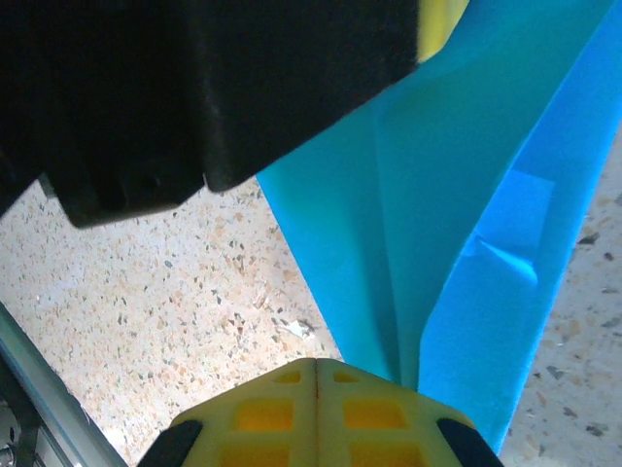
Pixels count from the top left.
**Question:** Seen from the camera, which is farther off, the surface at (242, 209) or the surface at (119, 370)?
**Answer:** surface at (119, 370)

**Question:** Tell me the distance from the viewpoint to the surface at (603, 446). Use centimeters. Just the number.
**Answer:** 7.5

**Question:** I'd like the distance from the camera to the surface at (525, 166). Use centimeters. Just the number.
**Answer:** 7.6

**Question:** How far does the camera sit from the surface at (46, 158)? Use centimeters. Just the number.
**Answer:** 4.8

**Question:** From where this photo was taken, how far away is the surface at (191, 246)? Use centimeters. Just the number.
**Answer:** 13.8

